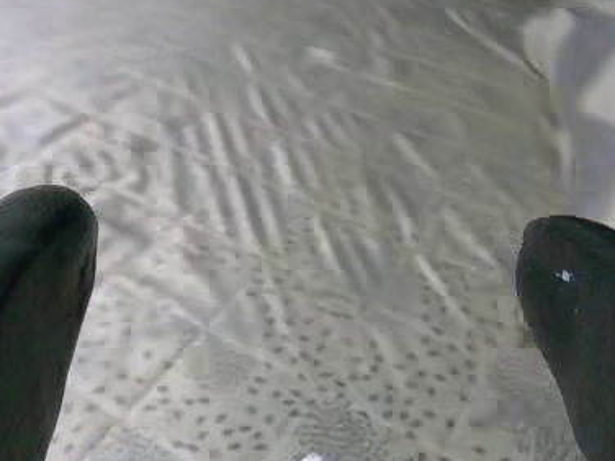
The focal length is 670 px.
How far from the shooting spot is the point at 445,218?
662 mm

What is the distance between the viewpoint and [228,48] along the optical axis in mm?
878

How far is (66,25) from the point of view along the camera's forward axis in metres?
0.876

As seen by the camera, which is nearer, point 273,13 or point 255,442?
point 255,442

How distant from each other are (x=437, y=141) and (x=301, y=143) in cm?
15.8

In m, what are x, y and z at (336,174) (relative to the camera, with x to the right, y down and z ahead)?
(0.029, -0.058, 0.696)

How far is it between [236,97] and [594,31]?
16.30 inches

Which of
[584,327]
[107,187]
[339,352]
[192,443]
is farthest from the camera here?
[107,187]

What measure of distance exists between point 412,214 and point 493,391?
0.201m

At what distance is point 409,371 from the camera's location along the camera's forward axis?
1.696 feet

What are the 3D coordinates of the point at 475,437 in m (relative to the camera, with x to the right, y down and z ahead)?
(0.116, 0.144, 0.482)

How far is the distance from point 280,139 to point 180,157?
0.375ft

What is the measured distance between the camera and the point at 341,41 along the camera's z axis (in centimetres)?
92.7

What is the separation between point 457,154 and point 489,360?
0.936 ft

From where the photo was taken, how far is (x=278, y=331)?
1.738 ft

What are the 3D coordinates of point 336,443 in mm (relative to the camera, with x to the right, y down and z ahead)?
(19, 144, 464)

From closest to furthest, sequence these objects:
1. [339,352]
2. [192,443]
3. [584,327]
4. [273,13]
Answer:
[584,327]
[192,443]
[339,352]
[273,13]

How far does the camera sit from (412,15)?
102.3 cm

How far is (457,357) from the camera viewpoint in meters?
0.534

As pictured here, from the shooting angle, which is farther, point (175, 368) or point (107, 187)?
point (107, 187)

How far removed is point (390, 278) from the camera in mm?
589

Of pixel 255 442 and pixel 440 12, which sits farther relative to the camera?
pixel 440 12

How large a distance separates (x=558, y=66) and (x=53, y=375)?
81.0 centimetres
